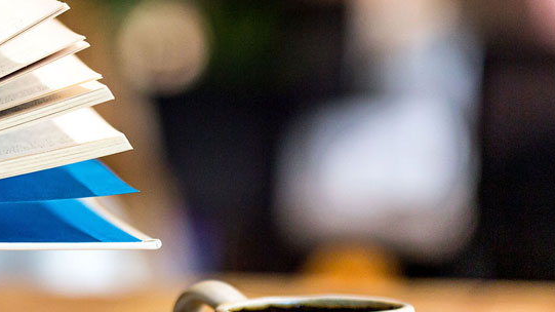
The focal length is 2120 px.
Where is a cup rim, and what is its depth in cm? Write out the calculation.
Pixel: (315, 301)
Edge pixels: (216, 309), (409, 305)
Apparent span = sqrt((409 - 216)**2 + (309 - 305)**2) = 193 px
Real span ~ 6.7 cm
Distance = focal length * real span / apparent span = 2120 * 6.7 / 193 = 73.6 cm
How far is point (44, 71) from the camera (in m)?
0.752
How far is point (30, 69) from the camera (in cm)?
73.1
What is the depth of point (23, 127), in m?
0.734
